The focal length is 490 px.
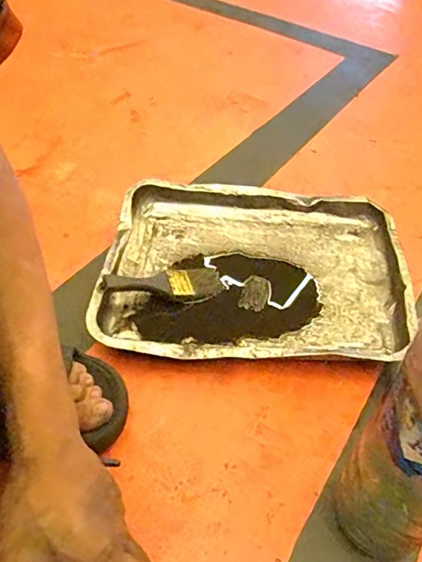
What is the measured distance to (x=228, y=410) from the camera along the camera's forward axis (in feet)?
1.761

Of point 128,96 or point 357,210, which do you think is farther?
point 128,96

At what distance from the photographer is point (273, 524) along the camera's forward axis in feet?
1.497

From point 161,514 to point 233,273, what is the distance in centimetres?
32.0

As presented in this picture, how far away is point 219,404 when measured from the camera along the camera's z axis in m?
0.542

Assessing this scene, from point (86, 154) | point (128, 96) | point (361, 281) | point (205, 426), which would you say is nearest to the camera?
point (205, 426)

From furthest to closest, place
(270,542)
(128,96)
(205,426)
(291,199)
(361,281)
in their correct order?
(128,96), (291,199), (361,281), (205,426), (270,542)

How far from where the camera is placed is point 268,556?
43.8cm

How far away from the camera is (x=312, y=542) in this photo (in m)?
0.448

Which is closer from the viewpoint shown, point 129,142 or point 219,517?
point 219,517

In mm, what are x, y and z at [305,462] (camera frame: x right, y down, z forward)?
(98, 184, 494)

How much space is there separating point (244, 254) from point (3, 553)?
460 millimetres

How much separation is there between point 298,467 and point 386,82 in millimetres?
948

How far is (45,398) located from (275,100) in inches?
37.15

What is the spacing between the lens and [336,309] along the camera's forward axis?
629 millimetres

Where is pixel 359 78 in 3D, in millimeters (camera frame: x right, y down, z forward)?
(361, -494, 1152)

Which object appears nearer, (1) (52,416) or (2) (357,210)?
(1) (52,416)

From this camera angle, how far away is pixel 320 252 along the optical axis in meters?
0.695

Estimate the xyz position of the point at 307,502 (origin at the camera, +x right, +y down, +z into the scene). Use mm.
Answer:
(94, 213, 467)

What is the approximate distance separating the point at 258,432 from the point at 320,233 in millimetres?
323

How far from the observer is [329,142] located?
106.4 centimetres

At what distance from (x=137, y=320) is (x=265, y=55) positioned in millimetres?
915

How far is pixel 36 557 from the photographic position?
1.112ft
